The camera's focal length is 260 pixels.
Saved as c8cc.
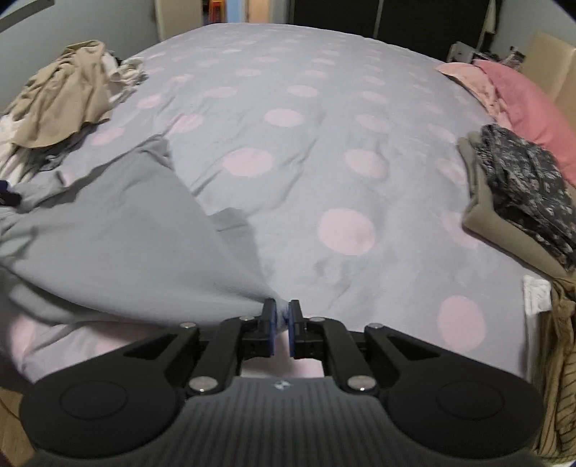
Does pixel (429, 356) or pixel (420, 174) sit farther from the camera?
pixel (420, 174)
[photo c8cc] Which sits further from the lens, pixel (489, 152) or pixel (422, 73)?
pixel (422, 73)
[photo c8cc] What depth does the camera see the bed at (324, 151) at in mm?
399
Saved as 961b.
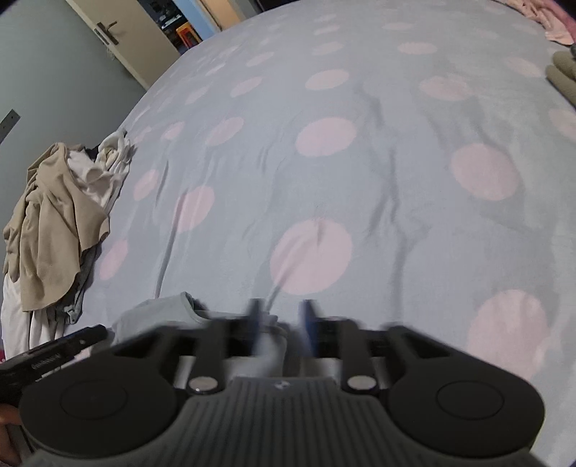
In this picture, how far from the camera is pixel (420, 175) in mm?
215
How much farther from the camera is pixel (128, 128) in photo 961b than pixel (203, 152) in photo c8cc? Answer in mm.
351
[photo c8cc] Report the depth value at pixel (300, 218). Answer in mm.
318
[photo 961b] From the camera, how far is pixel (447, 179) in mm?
200
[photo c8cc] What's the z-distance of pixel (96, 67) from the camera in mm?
408
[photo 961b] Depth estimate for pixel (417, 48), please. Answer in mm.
316
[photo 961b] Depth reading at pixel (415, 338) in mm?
77
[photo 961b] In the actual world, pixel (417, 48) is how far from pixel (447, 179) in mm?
299
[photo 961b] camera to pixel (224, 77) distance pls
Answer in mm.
545
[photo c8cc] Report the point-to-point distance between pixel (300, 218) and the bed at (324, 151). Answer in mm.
147
